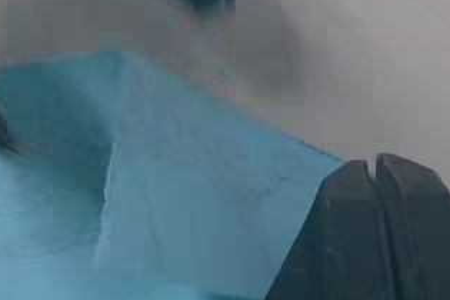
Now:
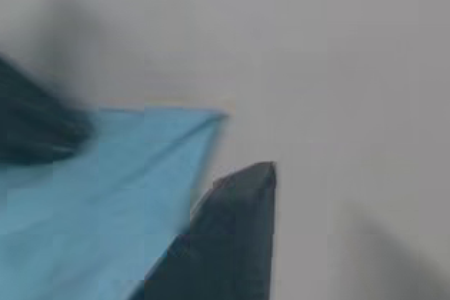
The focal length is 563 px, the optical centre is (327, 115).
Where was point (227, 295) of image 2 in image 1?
on the gripper
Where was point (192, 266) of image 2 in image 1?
on the gripper
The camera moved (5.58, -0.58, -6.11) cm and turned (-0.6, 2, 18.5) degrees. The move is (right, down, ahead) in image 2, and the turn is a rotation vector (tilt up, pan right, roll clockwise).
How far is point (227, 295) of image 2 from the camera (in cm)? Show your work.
Match in image 1: it moves with the camera, so can't triangulate
Depth ≈ 6.2 cm
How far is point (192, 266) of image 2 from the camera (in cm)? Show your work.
Match in image 1: it moves with the camera, so can't triangulate
Depth ≈ 6.5 cm
